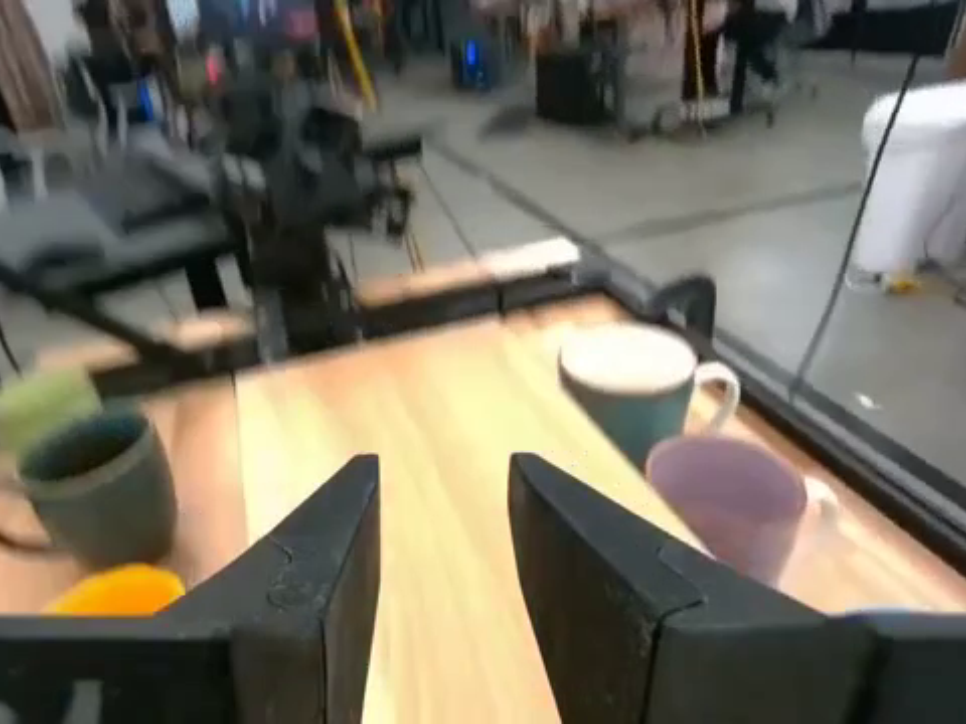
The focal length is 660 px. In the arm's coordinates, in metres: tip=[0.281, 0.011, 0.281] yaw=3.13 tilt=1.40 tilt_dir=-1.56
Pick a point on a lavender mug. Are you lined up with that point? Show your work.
Lavender mug: pixel (737, 491)
Going straight down, the gripper lands: below the image
Error right in the image ~ 0.182 m
Error up in the image ~ 0.231 m
Image right, in the arm's axes = (cos(yaw), sin(yaw)) = (cos(3.13), sin(3.13)) = (-1.000, 0.012)
Image up, in the arm's axes = (-sin(yaw), cos(yaw)) = (-0.012, -1.000)
Move = error right * image right + error up * image up = 0.182 * (-1.000, 0.012) + 0.231 * (-0.012, -1.000) = (-0.185, -0.229) m
Goal = tip + move = (0.281, 0.011) + (-0.185, -0.229) = (0.096, -0.218) m
Length of the move = sqrt((-0.185)**2 + (-0.229)**2) = 0.294 m
Lined up (within 0.02 m)? 0.294 >= 0.02, so no
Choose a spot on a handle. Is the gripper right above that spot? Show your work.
Handle: pixel (709, 373)
Going straight down, the gripper lands: below the image
Error right in the image ~ 0.201 m
Error up in the image ~ 0.328 m
Image right, in the arm's axes = (cos(yaw), sin(yaw)) = (cos(3.13), sin(3.13)) = (-1.000, 0.012)
Image up, in the arm's axes = (-sin(yaw), cos(yaw)) = (-0.012, -1.000)
Move = error right * image right + error up * image up = 0.201 * (-1.000, 0.012) + 0.328 * (-0.012, -1.000) = (-0.205, -0.326) m
Goal = tip + move = (0.281, 0.011) + (-0.205, -0.326) = (0.076, -0.315) m
Length of the move = sqrt((-0.205)**2 + (-0.326)**2) = 0.385 m
Lined up (within 0.02 m)? 0.385 >= 0.02, so no
